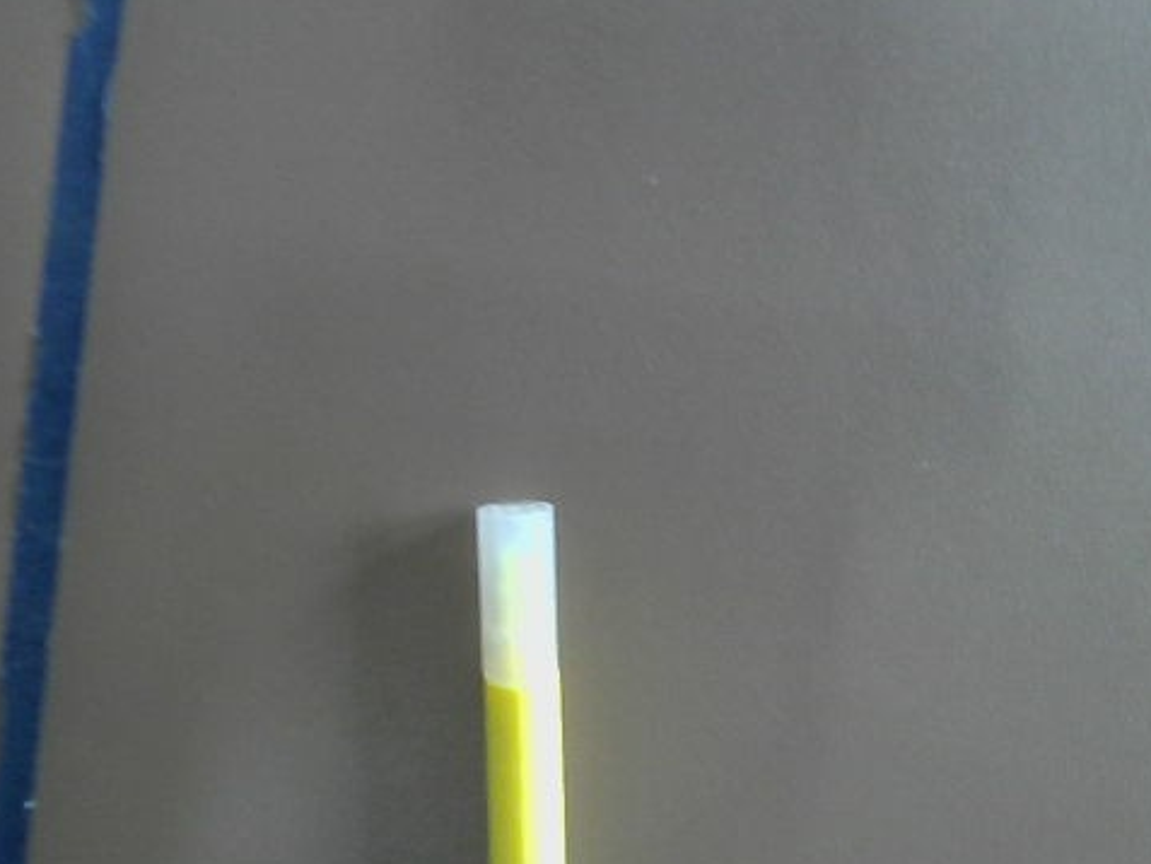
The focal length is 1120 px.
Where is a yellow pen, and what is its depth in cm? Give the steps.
Position in the image: (517, 534)
Endpoints: (487, 748), (559, 745)
Apparent size = √((559 - 487)² + (748 - 745)²) = 72 px
Actual size ≈ 1.5 cm
Distance from the camera = focal length × actual size / apparent size = 1120 × 1.5 / 72 = 23.3 cm
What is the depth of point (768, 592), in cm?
23.7
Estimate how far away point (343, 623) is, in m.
0.23
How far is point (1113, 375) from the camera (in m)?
0.23
